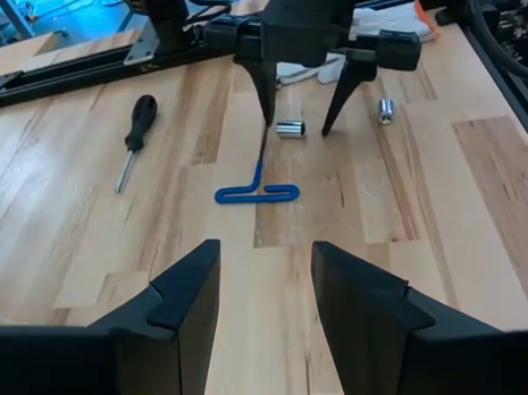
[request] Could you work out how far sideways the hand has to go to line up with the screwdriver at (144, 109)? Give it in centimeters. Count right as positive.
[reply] -12.2
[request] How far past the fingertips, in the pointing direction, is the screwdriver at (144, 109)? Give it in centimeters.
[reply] 37.1
